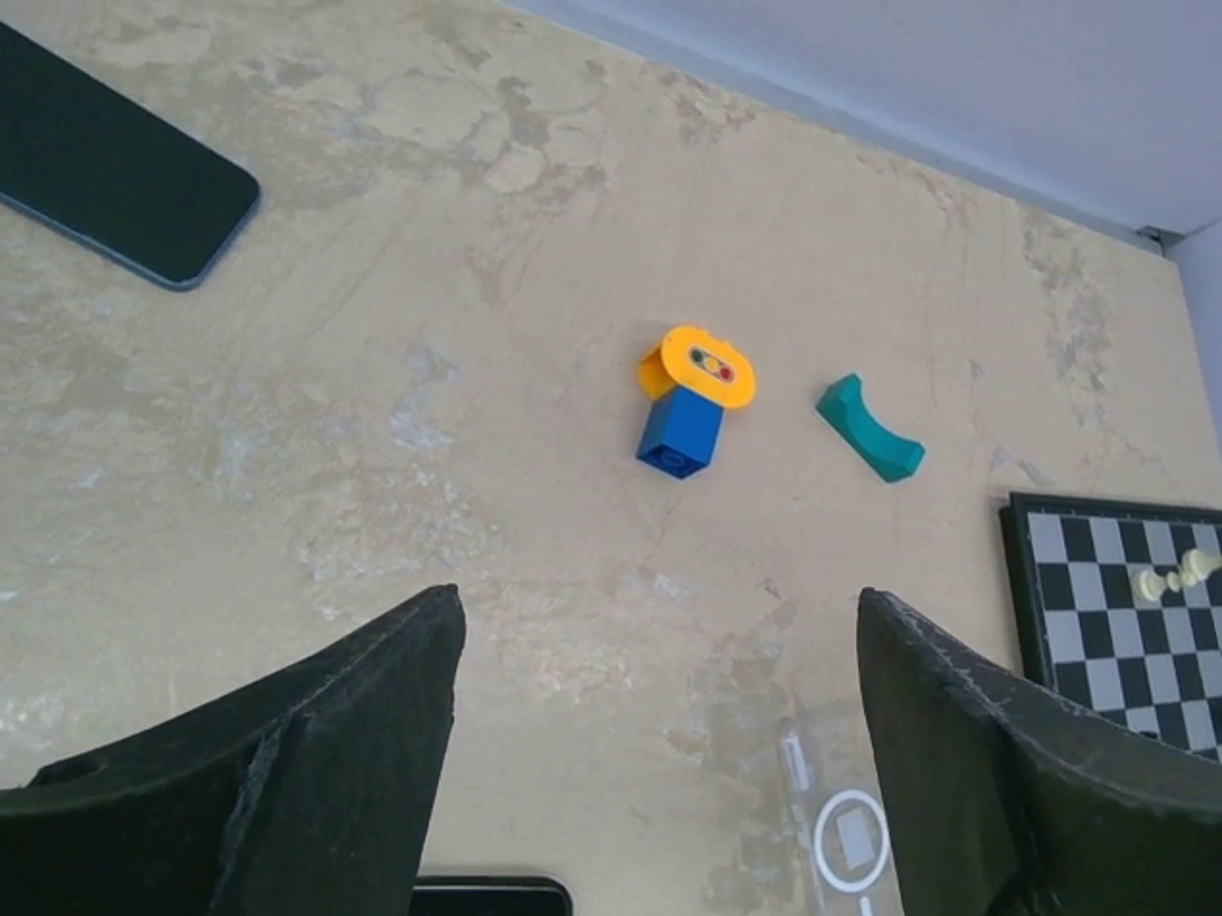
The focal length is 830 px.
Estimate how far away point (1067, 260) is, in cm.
75.6
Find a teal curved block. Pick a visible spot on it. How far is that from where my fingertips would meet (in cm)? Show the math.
Where the fingertips would meet: pixel (658, 605), depth ≈ 14.8 cm
Teal curved block: pixel (891, 453), depth ≈ 55.3 cm
Forward = object depth - fingertip depth = 55.3 - 14.8 = 40.5 cm
Right of the fingertips ≈ 13.4 cm
Down from the fingertips ≈ -3.5 cm
Distance = √(forward² + right² + down²) = √(40.5² + 13.4² + (-3.5)²) = 42.8 cm
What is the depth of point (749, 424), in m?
0.52
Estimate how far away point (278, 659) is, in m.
0.36
